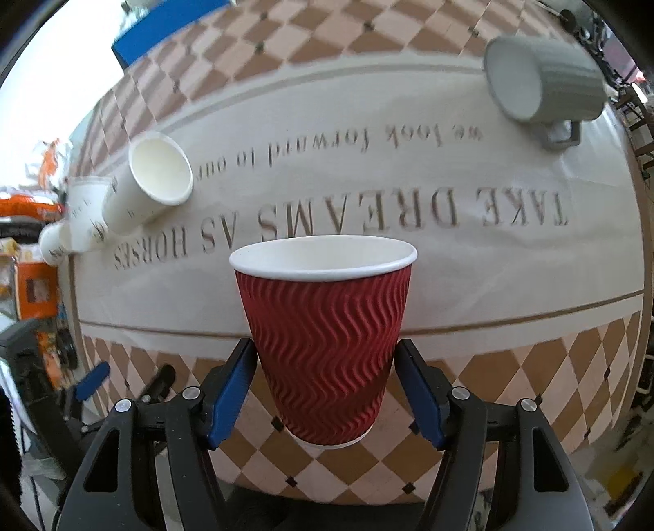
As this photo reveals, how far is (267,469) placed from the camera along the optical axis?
0.207 meters

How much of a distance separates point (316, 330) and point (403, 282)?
35 millimetres

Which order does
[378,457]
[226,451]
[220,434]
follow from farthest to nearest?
[226,451] → [378,457] → [220,434]

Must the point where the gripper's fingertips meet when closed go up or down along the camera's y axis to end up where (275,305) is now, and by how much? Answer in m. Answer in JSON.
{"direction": "up", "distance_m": 0.027}

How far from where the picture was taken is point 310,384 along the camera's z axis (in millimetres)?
91

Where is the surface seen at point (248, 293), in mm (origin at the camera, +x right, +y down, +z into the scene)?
(-27, 6, 88)

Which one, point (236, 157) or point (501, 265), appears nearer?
point (501, 265)

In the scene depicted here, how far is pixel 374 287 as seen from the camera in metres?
0.079

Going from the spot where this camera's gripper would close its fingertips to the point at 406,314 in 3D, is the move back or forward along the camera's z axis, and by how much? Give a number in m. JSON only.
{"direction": "forward", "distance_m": 0.045}

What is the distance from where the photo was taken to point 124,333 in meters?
0.244

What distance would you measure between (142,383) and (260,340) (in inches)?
11.09

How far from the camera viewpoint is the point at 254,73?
190 mm

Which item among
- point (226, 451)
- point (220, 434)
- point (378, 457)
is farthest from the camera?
point (226, 451)

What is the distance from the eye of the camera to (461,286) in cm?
16.4

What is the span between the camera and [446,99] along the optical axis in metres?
0.156

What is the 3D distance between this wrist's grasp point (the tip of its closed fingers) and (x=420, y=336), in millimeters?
82

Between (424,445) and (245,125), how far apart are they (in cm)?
33.1

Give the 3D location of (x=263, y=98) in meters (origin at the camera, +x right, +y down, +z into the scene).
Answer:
(-0.057, -0.169, 0.189)

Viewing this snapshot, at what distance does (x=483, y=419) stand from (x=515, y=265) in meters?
0.148

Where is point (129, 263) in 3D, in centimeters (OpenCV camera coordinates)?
(-23.2, -1.7, 23.4)

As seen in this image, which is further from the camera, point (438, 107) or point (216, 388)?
point (438, 107)

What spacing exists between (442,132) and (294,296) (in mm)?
179

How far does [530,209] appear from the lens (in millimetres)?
147

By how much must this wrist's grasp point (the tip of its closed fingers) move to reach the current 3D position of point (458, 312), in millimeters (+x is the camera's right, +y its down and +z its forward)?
(97, -11, 37)

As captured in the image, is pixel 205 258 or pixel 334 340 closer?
pixel 334 340

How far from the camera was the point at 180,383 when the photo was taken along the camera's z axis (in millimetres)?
224

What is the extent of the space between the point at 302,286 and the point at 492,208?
16.6cm
